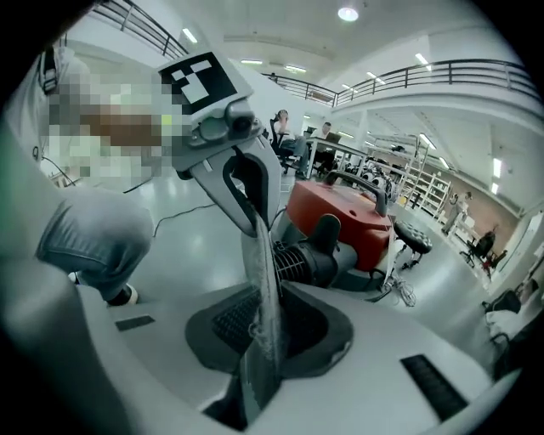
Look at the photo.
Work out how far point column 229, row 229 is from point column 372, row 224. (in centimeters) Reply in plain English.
My estimate is 68.4 cm.
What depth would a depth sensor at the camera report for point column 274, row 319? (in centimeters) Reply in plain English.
Roughly 8.3 cm from the viewpoint.
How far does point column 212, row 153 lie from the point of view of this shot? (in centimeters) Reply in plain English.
The depth is 11.4 cm.
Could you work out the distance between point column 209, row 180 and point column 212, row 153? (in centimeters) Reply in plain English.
Somewhere around 2.8 cm.
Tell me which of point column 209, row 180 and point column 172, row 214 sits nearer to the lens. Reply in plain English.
The closer one is point column 209, row 180.
